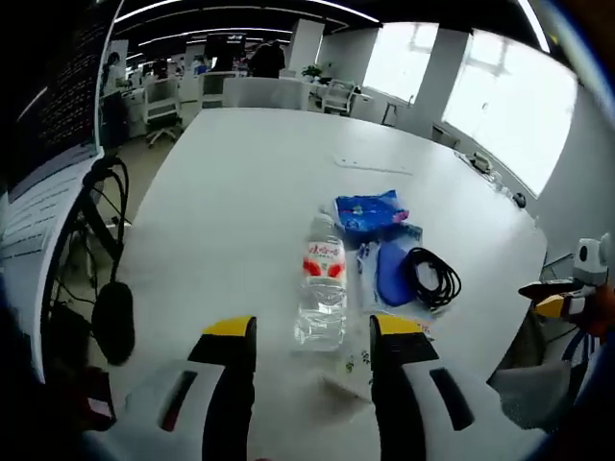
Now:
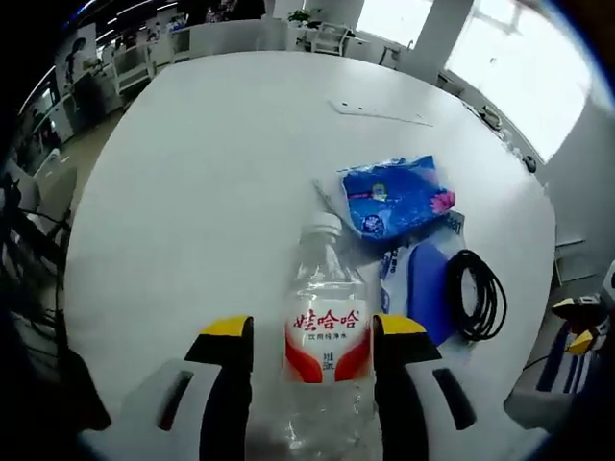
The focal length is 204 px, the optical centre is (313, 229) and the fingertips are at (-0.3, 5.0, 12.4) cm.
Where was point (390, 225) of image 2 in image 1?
[363, 226]
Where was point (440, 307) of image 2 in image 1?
[401, 281]
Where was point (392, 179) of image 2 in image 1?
[367, 203]
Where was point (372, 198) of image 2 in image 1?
[353, 213]
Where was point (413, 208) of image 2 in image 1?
[379, 219]
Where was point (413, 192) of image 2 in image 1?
[381, 211]
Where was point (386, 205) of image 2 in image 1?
[362, 217]
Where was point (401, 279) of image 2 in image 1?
[372, 260]
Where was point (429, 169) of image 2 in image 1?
[392, 198]
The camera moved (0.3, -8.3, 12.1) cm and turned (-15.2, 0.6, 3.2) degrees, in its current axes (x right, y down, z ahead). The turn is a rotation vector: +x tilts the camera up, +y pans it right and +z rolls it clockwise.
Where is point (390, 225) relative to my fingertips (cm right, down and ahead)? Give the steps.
Same point in image 1: (363, 226)
Lens distortion: small
Corrected for the turn = (363, 226) rotated by (15.2, -0.6, -3.2) degrees = (361, 168)
Parallax in y = 168 - 225 = -57 px
Pixels from centre = 168 - 229 = -61 px
Depth = (focal length * move down - pixels from centre * move ahead) / parallax = (204 * (-8.3) - (-61) * 12.1) / (-57) = (-1693.2 - (-738.1)) / (-57) = -955.1 / (-57) = 16.8 cm
Right of the camera: about 6.7 cm
Down from the camera: about -0.3 cm
From the fingertips = (right, down, depth) - fingertips = (6.7, -0.3, 16.8) - (-0.3, 5.0, 12.4) = (7.0, -5.3, 4.4) cm
Is that point where the fingertips would close? no
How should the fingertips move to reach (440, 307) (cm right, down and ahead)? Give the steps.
Same point in image 1: (401, 281)
Lens distortion: too large to triangulate
Depth: about 15.7 cm
Right of the camera: about 12.3 cm
Down from the camera: about 7.6 cm
From the fingertips = (right, down, depth) - fingertips = (12.3, 7.6, 15.7) - (-0.3, 5.0, 12.4) = (12.6, 2.6, 3.3) cm
Is that point where the fingertips would close? no
